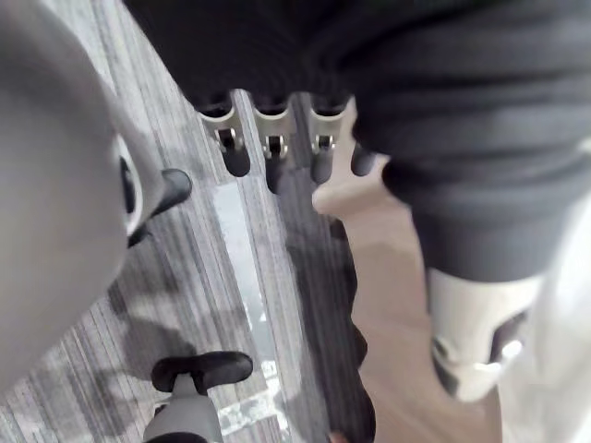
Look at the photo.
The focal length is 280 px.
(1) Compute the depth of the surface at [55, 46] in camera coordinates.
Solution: approximately 16.3 centimeters
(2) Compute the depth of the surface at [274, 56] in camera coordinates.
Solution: approximately 6.5 centimeters
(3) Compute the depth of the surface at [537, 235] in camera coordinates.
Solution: approximately 5.3 centimeters
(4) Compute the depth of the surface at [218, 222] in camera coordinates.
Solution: approximately 57.3 centimeters
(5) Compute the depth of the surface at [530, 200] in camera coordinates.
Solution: approximately 5.0 centimeters
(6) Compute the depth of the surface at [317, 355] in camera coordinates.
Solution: approximately 66.2 centimeters
